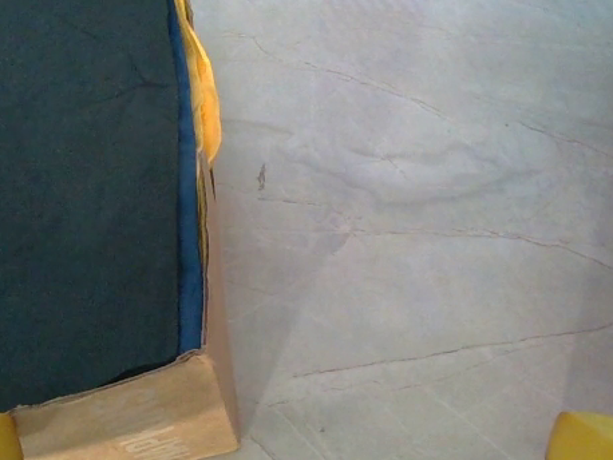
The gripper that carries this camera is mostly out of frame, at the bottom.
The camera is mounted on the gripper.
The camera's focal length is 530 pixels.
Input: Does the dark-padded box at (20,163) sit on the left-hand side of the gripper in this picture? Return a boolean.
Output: true
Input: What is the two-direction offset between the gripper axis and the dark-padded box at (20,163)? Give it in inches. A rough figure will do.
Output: Left by 3 inches, then up by 1 inch.
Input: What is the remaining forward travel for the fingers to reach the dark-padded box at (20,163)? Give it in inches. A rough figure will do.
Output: 3 inches.
